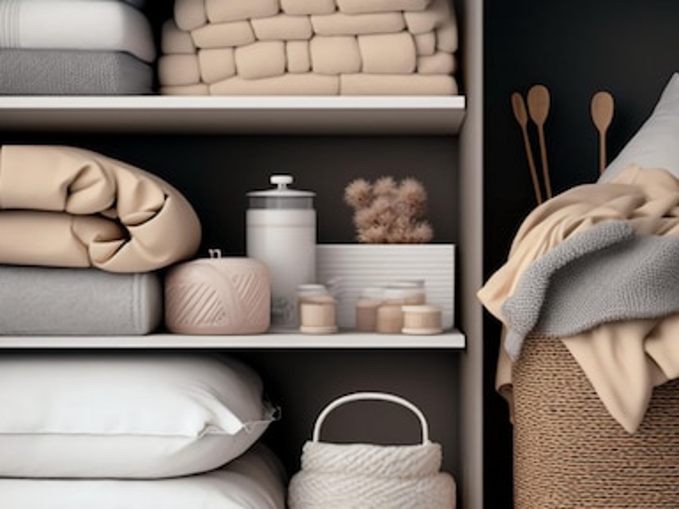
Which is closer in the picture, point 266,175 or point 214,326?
point 214,326

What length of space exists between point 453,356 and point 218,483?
617mm

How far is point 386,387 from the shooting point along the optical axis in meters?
2.45

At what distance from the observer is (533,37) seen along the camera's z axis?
2440 mm

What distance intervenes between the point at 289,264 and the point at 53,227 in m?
0.43

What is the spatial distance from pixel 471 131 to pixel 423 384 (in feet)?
1.97

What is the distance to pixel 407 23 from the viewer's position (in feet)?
7.03

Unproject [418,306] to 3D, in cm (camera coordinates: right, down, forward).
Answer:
(13, 9, 212)

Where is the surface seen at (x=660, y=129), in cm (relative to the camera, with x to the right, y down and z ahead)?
(57, -22, 221)

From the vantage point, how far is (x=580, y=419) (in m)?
1.89

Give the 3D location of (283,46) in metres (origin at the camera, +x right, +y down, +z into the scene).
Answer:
(-0.10, -0.36, 2.16)

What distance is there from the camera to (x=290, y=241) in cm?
223

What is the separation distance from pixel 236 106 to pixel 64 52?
1.03 ft

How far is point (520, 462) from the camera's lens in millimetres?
2012

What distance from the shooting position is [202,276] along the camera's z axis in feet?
6.86

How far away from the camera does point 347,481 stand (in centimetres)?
202

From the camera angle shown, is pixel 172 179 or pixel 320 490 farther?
pixel 172 179

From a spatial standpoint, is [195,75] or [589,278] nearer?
[589,278]

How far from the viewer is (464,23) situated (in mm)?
2262

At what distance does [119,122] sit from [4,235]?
0.33 meters

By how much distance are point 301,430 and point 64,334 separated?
0.58m
